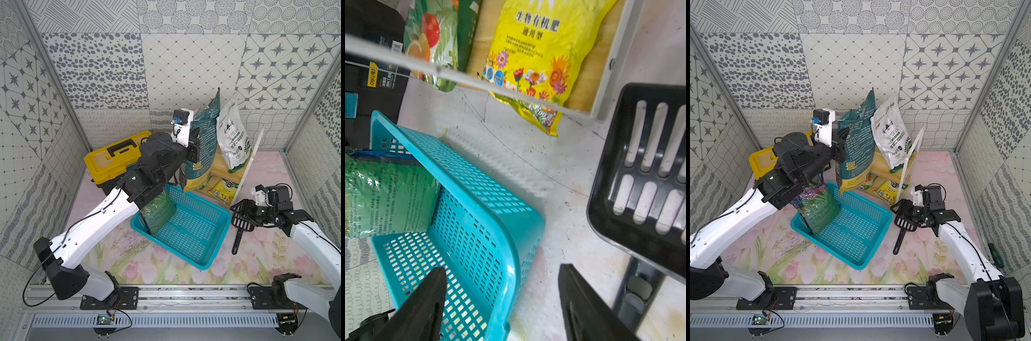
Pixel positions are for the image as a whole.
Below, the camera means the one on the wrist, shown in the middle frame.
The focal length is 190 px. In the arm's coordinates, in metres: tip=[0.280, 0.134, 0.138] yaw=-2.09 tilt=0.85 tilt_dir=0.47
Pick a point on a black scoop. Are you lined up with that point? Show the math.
Black scoop: at (684, 183)
Going straight down, the gripper lands at: (591, 218)
Gap right in the image ≈ 0.065 m
Gap up in the image ≈ 0.039 m
Image right, in the arm's axes = (cos(yaw), sin(yaw)) = (cos(-2.09), sin(-2.09)) = (-0.496, -0.868)
Image up, in the arm's axes = (-sin(yaw), cos(yaw)) = (0.868, -0.496)
Move = gap right * image right + gap up * image up = 0.065 * (-0.496, -0.868) + 0.039 * (0.868, -0.496) = (0.002, -0.076) m
Target = tip + move = (0.280, 0.134) + (0.002, -0.076) = (0.282, 0.058) m
Length of the move = sqrt(0.002^2 + (-0.076)^2) = 0.076 m
Lined up (within 0.02 m)? 0.076 >= 0.02, so no
